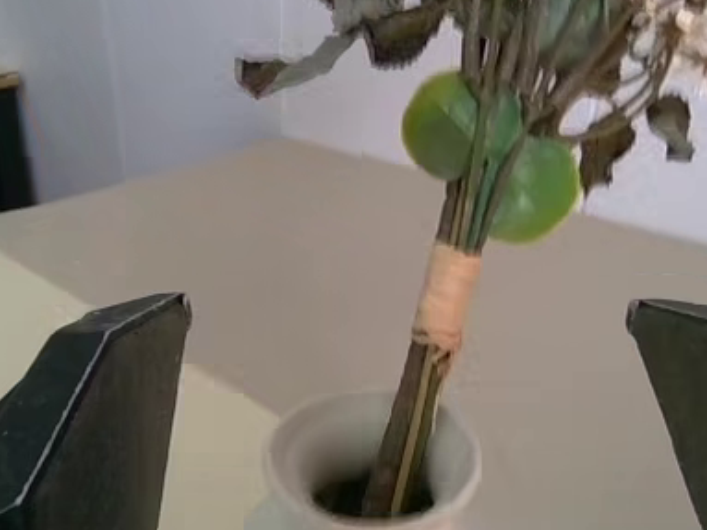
**Question:** Depth to the point at <410, 431>, please. Give it in cm. Leave out the unit.
**Answer:** 18.6

**Question:** Given 6 centimetres, is the point at <685, 320> nearer the camera than that? (yes/no)
**Answer:** no

**Question:** Between the point at <488, 111> and the point at <643, 329>, which is at greater depth?
**Answer:** point at <488, 111>

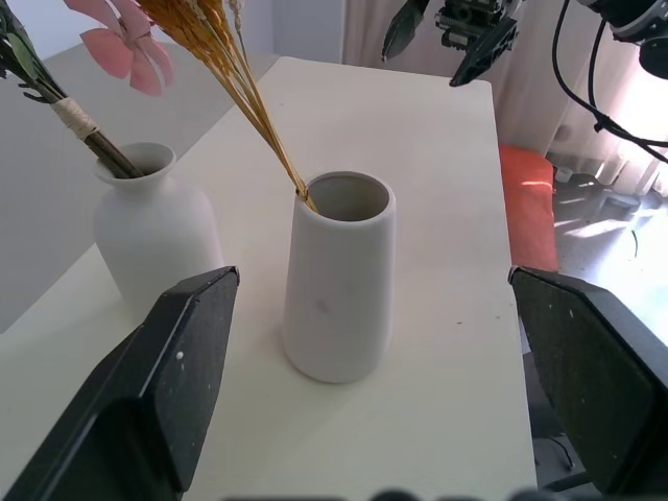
**Question:** Depth to the point at <391, 473>, please. Give it in cm. Leave out the unit.
**Answer:** 24.5

**Question:** Given 20 centimetres, is the point at <187, 299> nearer the camera than that? (yes/no)
**Answer:** yes

**Question:** Between the point at <116, 158> and the point at <170, 296>, which is at greater depth?
**Answer:** point at <116, 158>

